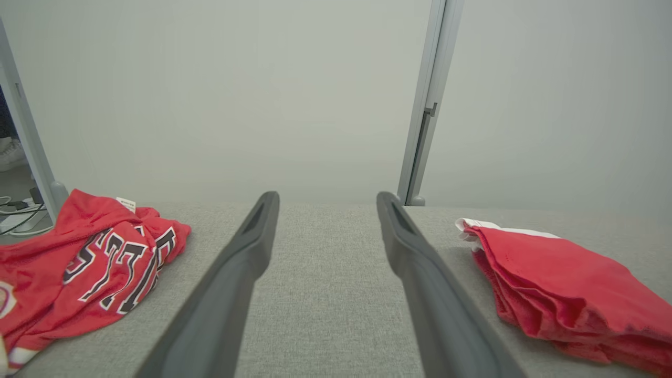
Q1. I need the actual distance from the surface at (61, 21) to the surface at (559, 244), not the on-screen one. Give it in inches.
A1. Roughly 38.0 in.

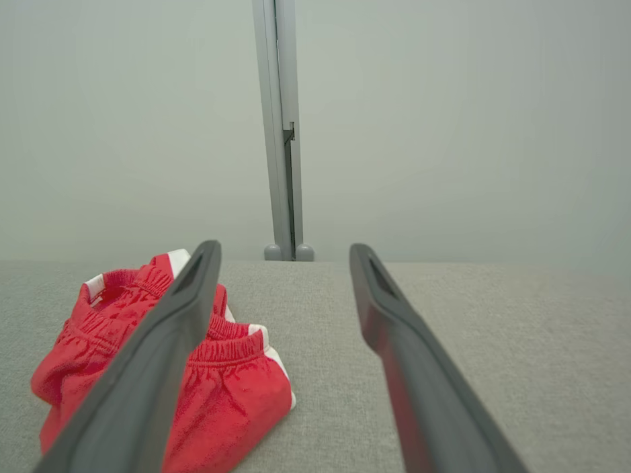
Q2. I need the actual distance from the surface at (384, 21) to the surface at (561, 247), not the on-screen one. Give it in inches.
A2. Roughly 21.4 in.

